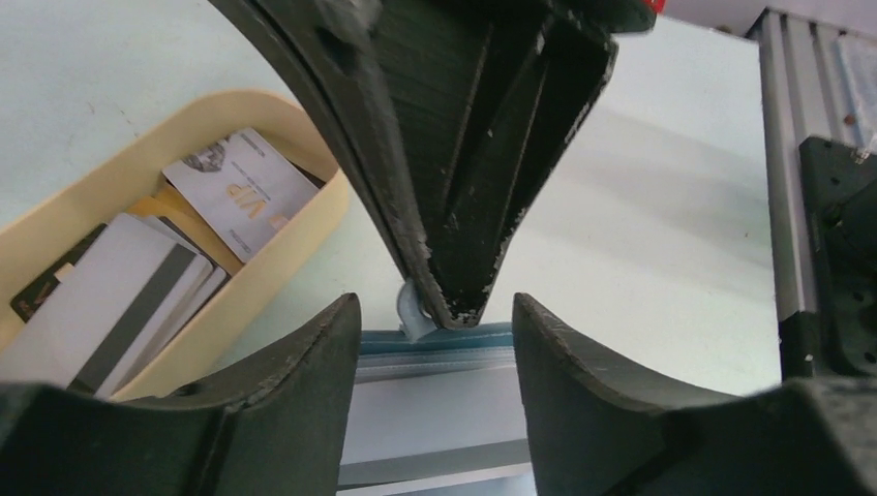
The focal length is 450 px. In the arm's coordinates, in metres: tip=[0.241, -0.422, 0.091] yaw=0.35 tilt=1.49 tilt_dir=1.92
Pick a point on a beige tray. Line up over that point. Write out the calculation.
Beige tray: at (53, 226)
Going straight down, the gripper lands at: (436, 302)
Error right in the image ≈ -0.176 m
Error up in the image ≈ 0.056 m
Image right, in the arm's axes = (cos(yaw), sin(yaw)) = (cos(0.35), sin(0.35)) = (0.939, 0.343)
Image up, in the arm's axes = (-sin(yaw), cos(yaw)) = (-0.343, 0.939)
Move = error right × image right + error up × image up = -0.176 × (0.939, 0.343) + 0.056 × (-0.343, 0.939) = (-0.184, -0.008) m
New position = tip + move = (0.241, -0.422) + (-0.184, -0.008) = (0.057, -0.430) m
Length of the move = √((-0.184)² + (-0.008)²) = 0.184 m
Lined up before the move (within 0.02 m)? 0.184 ≥ 0.02, so no
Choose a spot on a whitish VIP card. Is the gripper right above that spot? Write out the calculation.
Whitish VIP card: at (242, 185)
Going straight down, the gripper lands at: (436, 302)
Error right in the image ≈ -0.103 m
Error up in the image ≈ 0.097 m
Image right, in the arm's axes = (cos(yaw), sin(yaw)) = (cos(0.35), sin(0.35)) = (0.939, 0.343)
Image up, in the arm's axes = (-sin(yaw), cos(yaw)) = (-0.343, 0.939)
Move = error right × image right + error up × image up = -0.103 × (0.939, 0.343) + 0.097 × (-0.343, 0.939) = (-0.130, 0.056) m
New position = tip + move = (0.241, -0.422) + (-0.130, 0.056) = (0.111, -0.366) m
Length of the move = √((-0.130)² + 0.056²) = 0.142 m
Lined up (within 0.02 m)? 0.142 ≥ 0.02, so no
